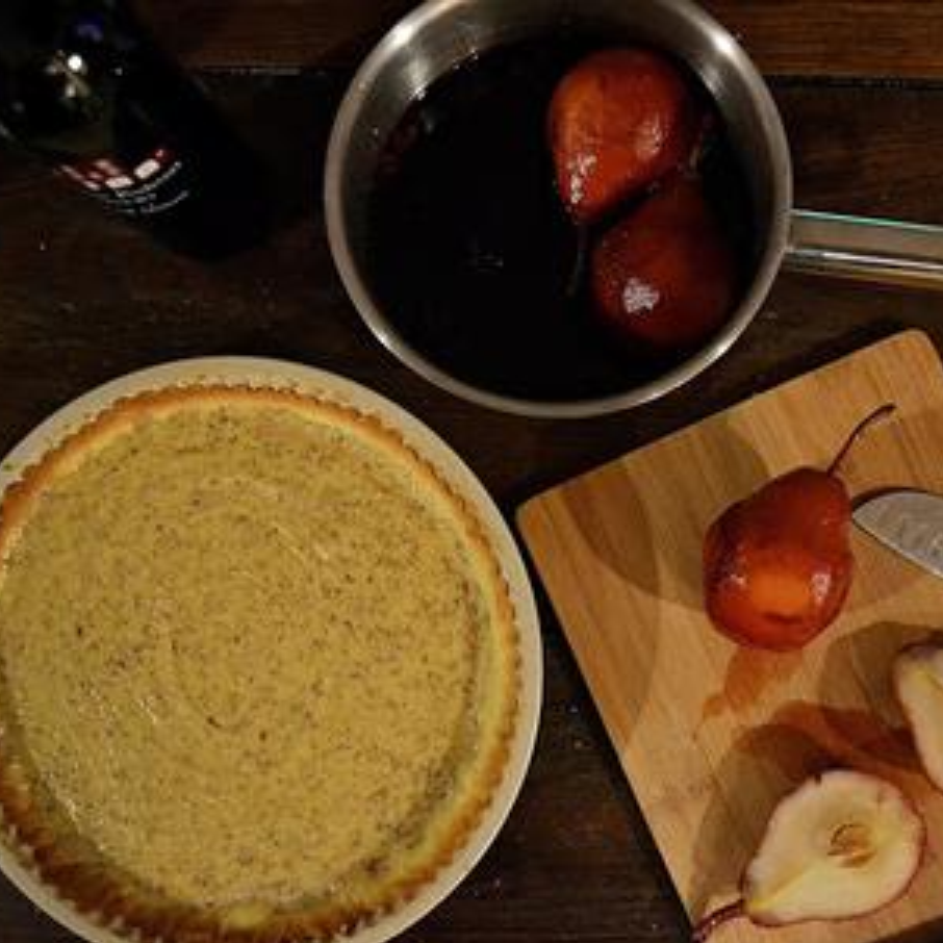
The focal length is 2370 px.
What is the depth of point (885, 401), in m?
1.028
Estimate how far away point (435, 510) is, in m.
0.998
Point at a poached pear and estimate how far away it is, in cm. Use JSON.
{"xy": [782, 557], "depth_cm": 95.8}
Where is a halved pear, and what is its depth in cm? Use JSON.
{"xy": [829, 854], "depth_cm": 97.9}
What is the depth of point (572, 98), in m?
0.977
